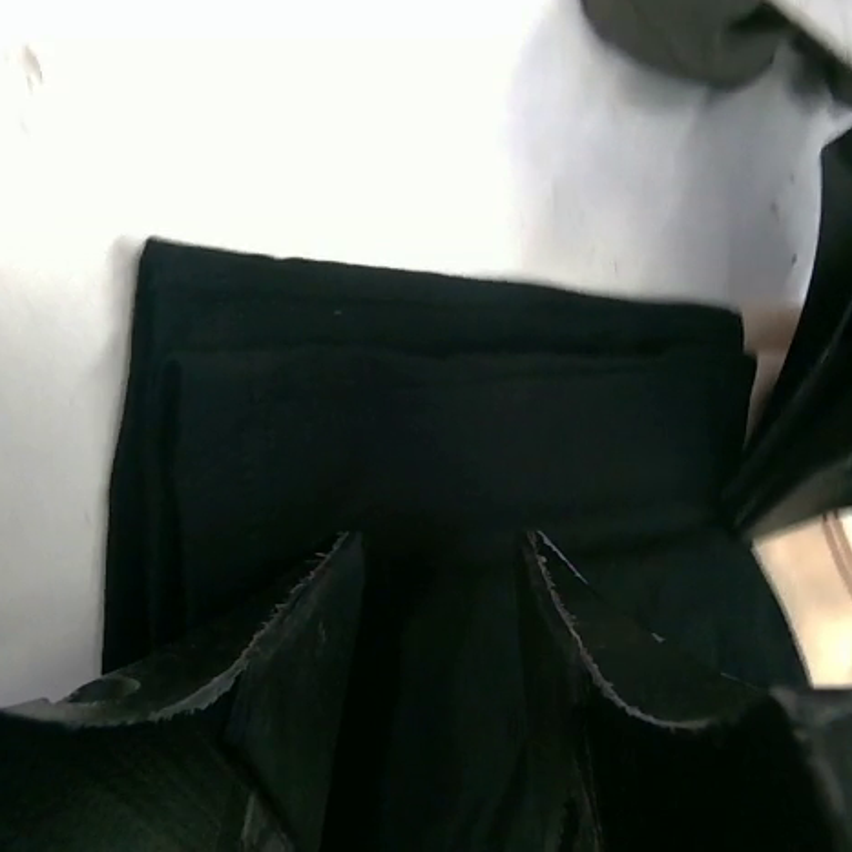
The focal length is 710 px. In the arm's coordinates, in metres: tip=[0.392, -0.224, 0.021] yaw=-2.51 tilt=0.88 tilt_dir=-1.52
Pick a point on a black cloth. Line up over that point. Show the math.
Black cloth: pixel (446, 418)
Going straight down, the gripper lands at: (407, 523)
Offset right in the image ≈ 0.012 m
Offset up in the image ≈ 0.023 m
Image right, in the arm's axes = (cos(yaw), sin(yaw)) = (cos(-2.51), sin(-2.51)) = (-0.807, -0.590)
Image up, in the arm's axes = (-sin(yaw), cos(yaw)) = (0.590, -0.807)
Move = offset right × image right + offset up × image up = 0.012 × (-0.807, -0.590) + 0.023 × (0.590, -0.807) = (0.004, -0.026) m
Goal = tip + move = (0.392, -0.224) + (0.004, -0.026) = (0.396, -0.250) m
Distance to move = √(0.004² + (-0.026)²) = 0.026 m
Lined up before the move (within 0.02 m)? 0.026 ≥ 0.02, so no
